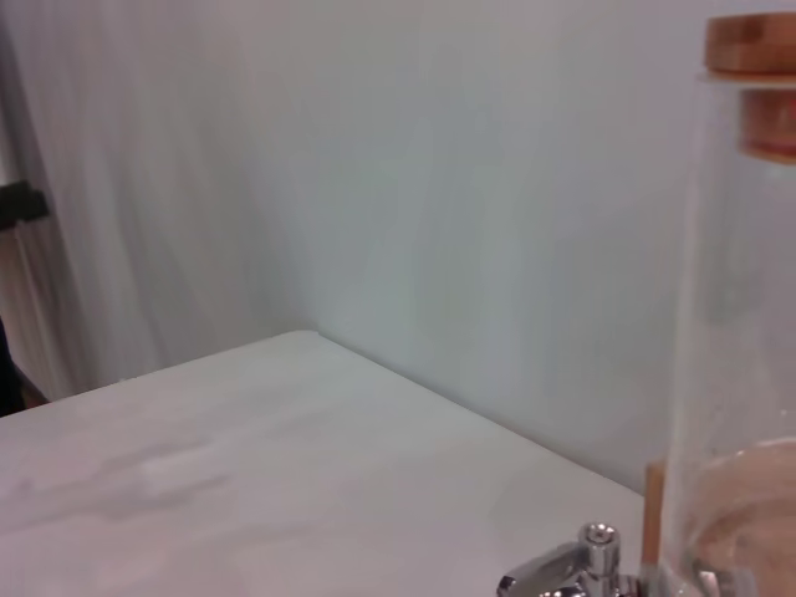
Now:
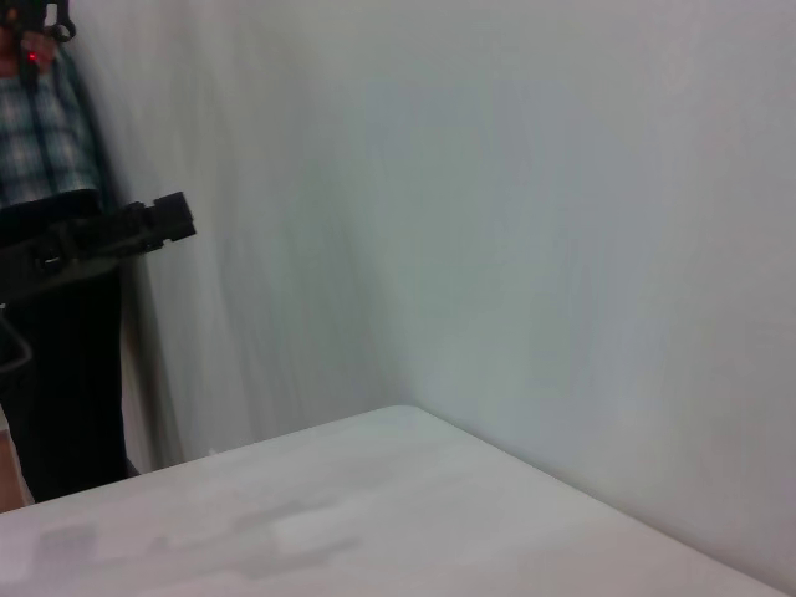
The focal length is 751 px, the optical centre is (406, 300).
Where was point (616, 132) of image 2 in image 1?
[483, 66]
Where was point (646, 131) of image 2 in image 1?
[509, 65]
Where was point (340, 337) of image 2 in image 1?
[240, 266]
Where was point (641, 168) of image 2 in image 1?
[505, 101]
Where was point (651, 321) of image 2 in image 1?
[516, 247]
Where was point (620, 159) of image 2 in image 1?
[487, 93]
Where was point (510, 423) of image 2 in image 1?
[399, 345]
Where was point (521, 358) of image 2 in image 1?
[407, 284]
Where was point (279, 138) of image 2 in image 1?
[168, 62]
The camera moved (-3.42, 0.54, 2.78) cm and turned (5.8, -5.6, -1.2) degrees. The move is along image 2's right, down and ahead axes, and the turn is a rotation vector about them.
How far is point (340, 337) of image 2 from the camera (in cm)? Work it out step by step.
Same point in image 1: (240, 266)
Lens distortion: small
Corrected for the turn = (240, 266) rotated by (-5.8, 5.6, 1.2) degrees = (316, 339)
Shift in x = 316 − 340 = -24 px
Pixels from centre = 316 − 406 = -90 px
Depth = (focal length × move right − pixels from centre × move ahead) ÷ shift = (751 × (-3.42) − (-90) × 2.78) ÷ (-24) = (-2568.42 − (-250.2)) ÷ (-24) = -2318.22 ÷ (-24) = 96.6 cm
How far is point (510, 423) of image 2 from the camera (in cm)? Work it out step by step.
Same point in image 1: (399, 345)
Lens distortion: small
Corrected for the turn = (399, 345) rotated by (-5.8, 5.6, 1.2) degrees = (471, 423)
Shift in x = 471 − 510 = -39 px
Pixels from centre = 471 − 406 = 65 px
Depth = (focal length × move right − pixels from centre × move ahead) ÷ shift = (751 × (-3.42) − 65 × 2.78) ÷ (-39) = (-2568.42 − 180.7) ÷ (-39) = -2749.12 ÷ (-39) = 70.5 cm
